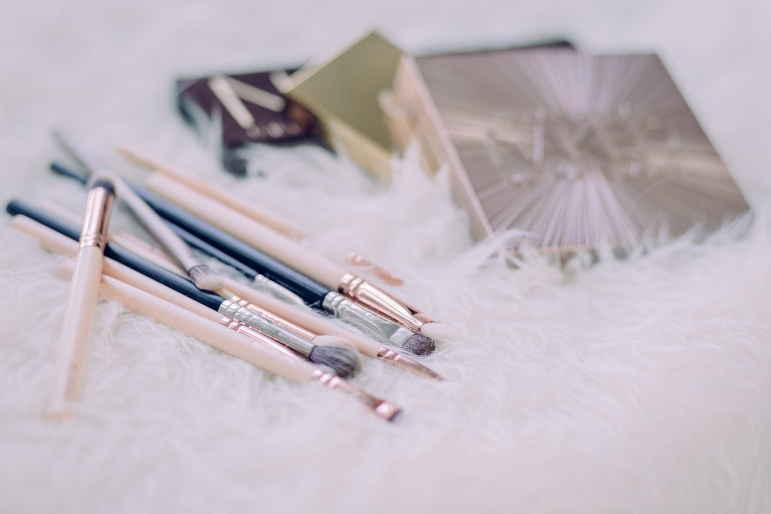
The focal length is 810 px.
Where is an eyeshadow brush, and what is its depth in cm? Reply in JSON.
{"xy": [266, 301], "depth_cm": 27.7}
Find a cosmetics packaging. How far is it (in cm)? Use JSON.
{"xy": [564, 145], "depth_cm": 34.3}
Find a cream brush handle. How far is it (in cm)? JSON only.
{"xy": [203, 324], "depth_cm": 26.2}
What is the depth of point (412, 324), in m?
0.274
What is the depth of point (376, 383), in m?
0.260
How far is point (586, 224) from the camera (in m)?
0.318
